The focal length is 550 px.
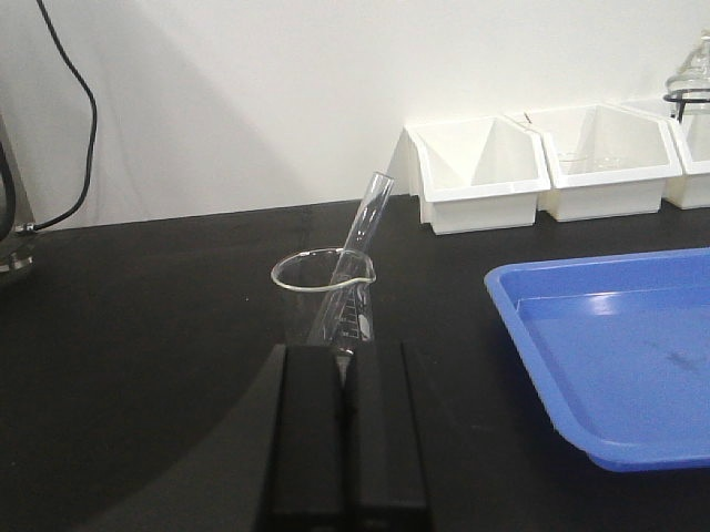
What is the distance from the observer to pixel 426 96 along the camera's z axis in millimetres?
867

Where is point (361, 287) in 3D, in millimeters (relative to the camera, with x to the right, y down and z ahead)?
(14, 30, 395)

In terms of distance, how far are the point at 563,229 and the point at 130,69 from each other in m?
0.679

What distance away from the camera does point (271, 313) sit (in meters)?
0.570

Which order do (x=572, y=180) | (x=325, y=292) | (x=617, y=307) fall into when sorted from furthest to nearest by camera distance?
(x=572, y=180)
(x=617, y=307)
(x=325, y=292)

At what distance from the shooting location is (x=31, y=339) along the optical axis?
1.880 ft

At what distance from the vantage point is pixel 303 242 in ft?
2.477

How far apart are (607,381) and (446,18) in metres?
0.614

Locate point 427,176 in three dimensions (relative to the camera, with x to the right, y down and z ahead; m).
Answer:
(0.109, -0.088, 0.689)

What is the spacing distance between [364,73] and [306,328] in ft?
1.853

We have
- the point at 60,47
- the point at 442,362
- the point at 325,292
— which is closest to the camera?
the point at 325,292

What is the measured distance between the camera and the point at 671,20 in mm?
822

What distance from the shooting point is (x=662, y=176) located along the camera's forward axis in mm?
667

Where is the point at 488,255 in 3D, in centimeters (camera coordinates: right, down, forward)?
(17.2, 1.1, 64.0)

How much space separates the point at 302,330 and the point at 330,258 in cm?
7.1

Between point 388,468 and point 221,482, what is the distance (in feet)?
0.076

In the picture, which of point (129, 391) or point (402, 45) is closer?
point (129, 391)

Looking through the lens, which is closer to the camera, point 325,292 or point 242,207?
point 325,292

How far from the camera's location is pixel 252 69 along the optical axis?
0.855 meters

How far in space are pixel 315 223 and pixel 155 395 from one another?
1.382 ft

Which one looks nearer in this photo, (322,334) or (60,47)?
(322,334)

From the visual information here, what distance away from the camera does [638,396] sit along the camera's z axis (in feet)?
1.247

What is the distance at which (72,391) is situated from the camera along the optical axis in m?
0.473
